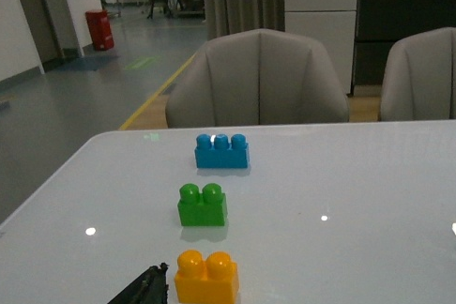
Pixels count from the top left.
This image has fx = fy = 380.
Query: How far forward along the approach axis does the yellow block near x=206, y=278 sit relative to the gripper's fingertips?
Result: Roughly 8.8 inches.
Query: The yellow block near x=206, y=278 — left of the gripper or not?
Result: Yes.
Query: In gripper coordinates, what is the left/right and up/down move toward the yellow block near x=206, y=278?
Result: Left: 3.2 inches, down: 8.9 inches.
